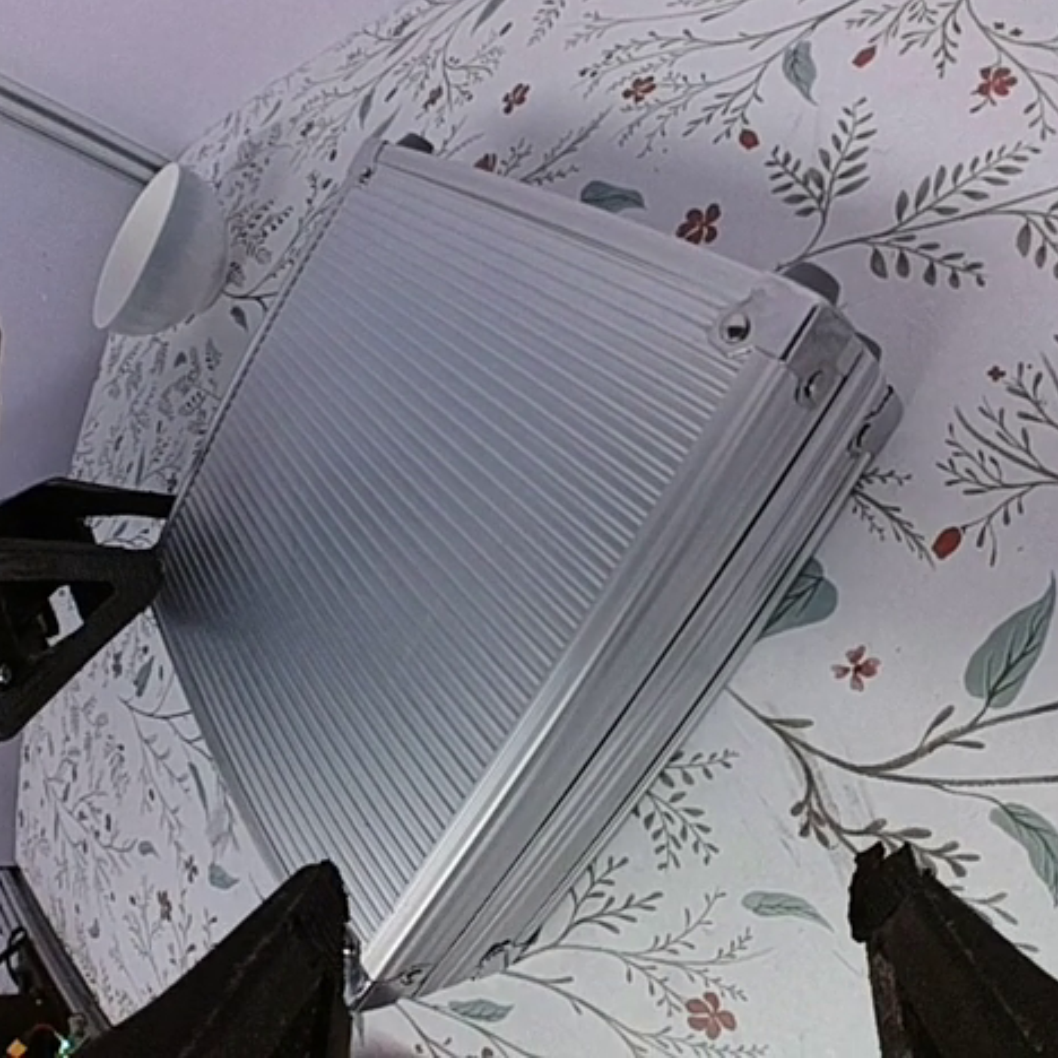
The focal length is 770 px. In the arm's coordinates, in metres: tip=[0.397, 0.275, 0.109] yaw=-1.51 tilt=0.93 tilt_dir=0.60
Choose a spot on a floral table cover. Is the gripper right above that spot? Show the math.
Floral table cover: pixel (1034, 672)
Where the gripper would land: (837, 828)
Offset right in the image ≈ 0.051 m
Offset up in the image ≈ 0.032 m
Image right, in the arm's axes = (cos(yaw), sin(yaw)) = (cos(-1.51), sin(-1.51)) = (0.061, -0.998)
Image up, in the arm's axes = (-sin(yaw), cos(yaw)) = (0.998, 0.061)
Move = offset right × image right + offset up × image up = 0.051 × (0.061, -0.998) + 0.032 × (0.998, 0.061) = (0.035, -0.049) m
New position = tip + move = (0.397, 0.275) + (0.035, -0.049) = (0.432, 0.226) m
Length of the move = √(0.035² + (-0.049)²) = 0.060 m
Lined up (within 0.02 m)? 0.060 ≥ 0.02, so no
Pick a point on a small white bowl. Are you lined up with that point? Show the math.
Small white bowl: pixel (166, 267)
Where the gripper would land: (837, 828)
Offset right in the image ≈ -0.337 m
Offset up in the image ≈ 0.289 m
Image right, in the arm's axes = (cos(yaw), sin(yaw)) = (cos(-1.51), sin(-1.51)) = (0.061, -0.998)
Image up, in the arm's axes = (-sin(yaw), cos(yaw)) = (0.998, 0.061)
Move = offset right × image right + offset up × image up = -0.337 × (0.061, -0.998) + 0.289 × (0.998, 0.061) = (0.268, 0.354) m
New position = tip + move = (0.397, 0.275) + (0.268, 0.354) = (0.665, 0.629) m
Length of the move = √(0.268² + 0.354²) = 0.444 m
Lined up (within 0.02 m)? 0.444 ≥ 0.02, so no
